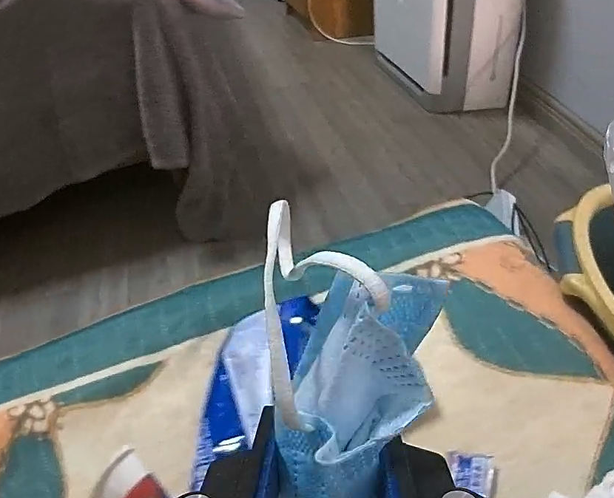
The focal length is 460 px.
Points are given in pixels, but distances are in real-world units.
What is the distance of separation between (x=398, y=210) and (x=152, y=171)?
1.712ft

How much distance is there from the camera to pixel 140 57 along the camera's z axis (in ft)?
1.826

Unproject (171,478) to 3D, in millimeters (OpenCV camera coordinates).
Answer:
(-87, 141, 250)

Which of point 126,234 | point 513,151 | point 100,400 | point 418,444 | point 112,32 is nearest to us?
point 418,444

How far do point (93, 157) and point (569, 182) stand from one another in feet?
2.884

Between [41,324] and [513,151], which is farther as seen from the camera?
[513,151]

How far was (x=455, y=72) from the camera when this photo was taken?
96.4cm

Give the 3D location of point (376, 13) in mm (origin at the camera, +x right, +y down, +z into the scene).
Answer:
(189, -681, 1173)

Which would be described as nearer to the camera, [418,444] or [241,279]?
[418,444]

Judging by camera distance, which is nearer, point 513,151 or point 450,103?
point 513,151

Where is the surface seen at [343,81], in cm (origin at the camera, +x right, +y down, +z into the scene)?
(9.6, -46.4, 119.6)

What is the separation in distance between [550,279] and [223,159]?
0.616m

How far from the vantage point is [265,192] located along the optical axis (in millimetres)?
839

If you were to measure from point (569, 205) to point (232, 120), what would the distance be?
65.2 centimetres

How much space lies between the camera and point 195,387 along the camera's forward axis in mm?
295

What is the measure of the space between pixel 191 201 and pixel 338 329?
66.5cm

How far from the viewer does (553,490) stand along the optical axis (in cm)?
21.5

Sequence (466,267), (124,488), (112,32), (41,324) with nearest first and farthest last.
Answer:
(124,488), (466,267), (112,32), (41,324)

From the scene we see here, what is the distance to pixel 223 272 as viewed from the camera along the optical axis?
2.286 ft

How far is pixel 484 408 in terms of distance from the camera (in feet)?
0.863

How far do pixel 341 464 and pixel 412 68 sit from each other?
1.126 metres

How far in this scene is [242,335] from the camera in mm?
259

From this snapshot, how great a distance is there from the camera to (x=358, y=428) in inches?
3.57
